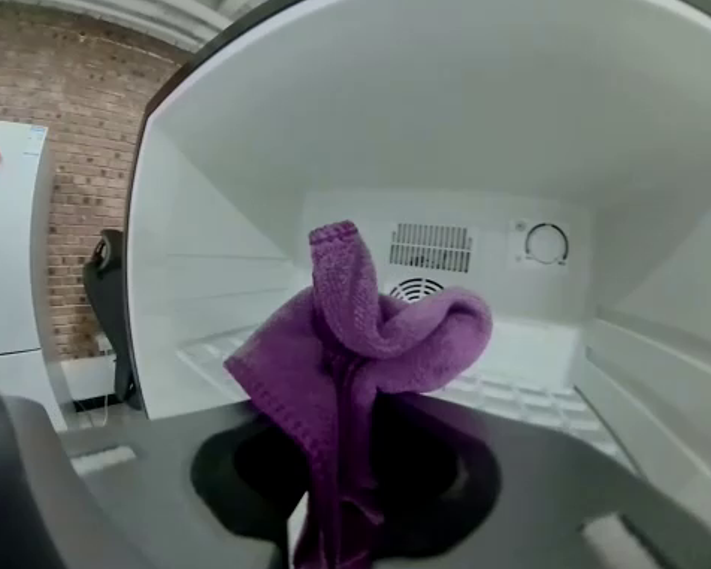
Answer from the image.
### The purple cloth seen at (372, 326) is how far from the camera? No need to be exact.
79 mm

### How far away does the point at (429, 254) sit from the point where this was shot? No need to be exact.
219 mm

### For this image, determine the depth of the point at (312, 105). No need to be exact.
101 mm

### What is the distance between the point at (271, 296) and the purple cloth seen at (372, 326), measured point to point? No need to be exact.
211 mm

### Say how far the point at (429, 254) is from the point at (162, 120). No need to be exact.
249 mm

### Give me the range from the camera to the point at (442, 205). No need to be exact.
207 mm

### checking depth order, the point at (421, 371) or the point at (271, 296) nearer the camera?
the point at (421, 371)

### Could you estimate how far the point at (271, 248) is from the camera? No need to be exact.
249 mm

